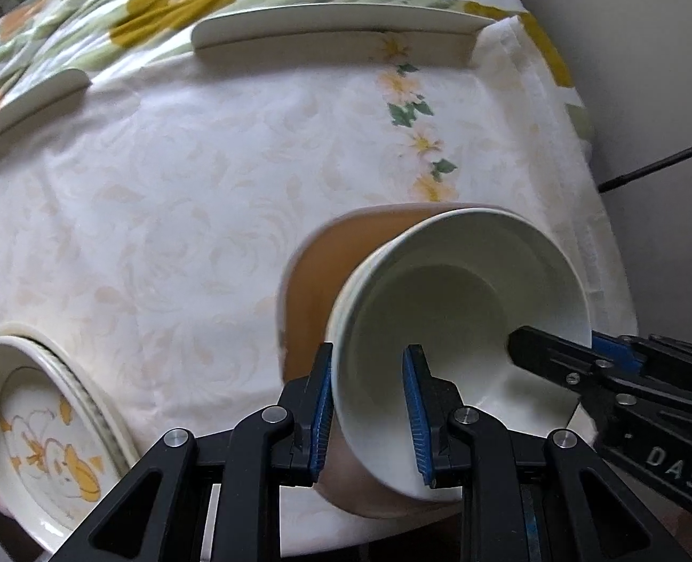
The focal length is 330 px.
range to the white tablecloth located at (184,184):
7.7 in.
camera range to the tan tray located at (328,275):
5.4 in.
depth reading for the white bowl located at (456,318):
5.7 in.
